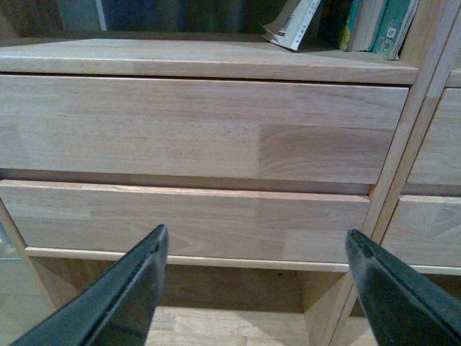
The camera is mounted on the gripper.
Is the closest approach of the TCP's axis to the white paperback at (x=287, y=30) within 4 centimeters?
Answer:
No
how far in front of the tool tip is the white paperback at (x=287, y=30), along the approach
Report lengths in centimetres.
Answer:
39.1 centimeters in the pointing direction.
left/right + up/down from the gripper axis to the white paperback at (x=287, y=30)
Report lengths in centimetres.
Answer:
Shift 7.5 centimeters to the right and 4.6 centimeters up.
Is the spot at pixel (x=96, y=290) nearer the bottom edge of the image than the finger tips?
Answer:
Yes.
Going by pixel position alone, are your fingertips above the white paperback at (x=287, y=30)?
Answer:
No.
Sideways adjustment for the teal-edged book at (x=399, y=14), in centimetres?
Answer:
Probably 19.2 centimeters to the right.
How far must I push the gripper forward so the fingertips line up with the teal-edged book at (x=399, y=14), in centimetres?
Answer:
The teal-edged book at (x=399, y=14): 31.0 centimeters.
